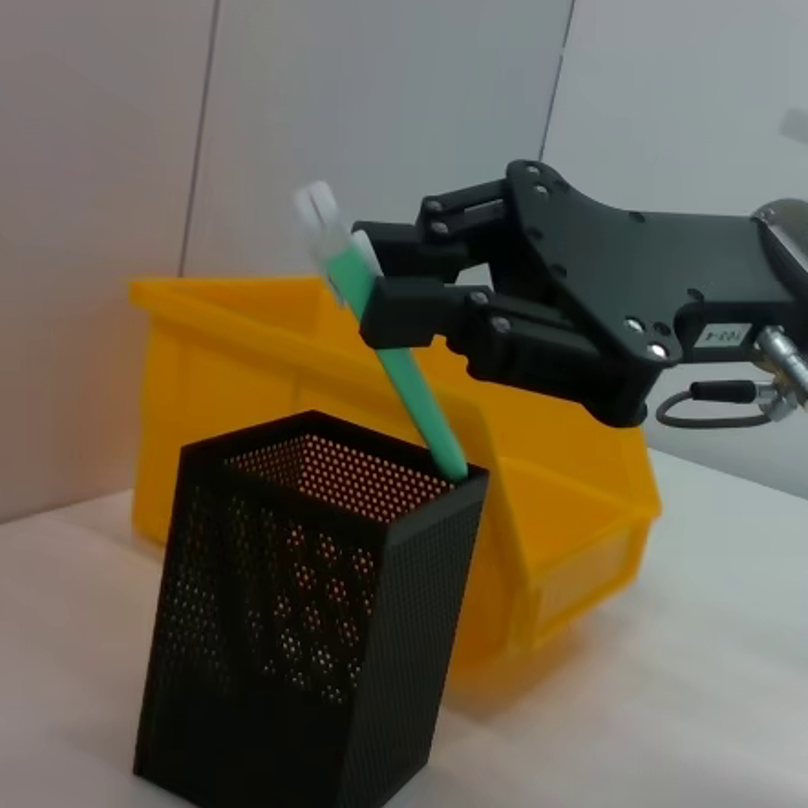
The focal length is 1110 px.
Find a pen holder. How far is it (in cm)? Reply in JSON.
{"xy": [318, 543], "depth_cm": 31.0}
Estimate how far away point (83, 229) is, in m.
0.499
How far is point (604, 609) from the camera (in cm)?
54.9
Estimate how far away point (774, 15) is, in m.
0.818
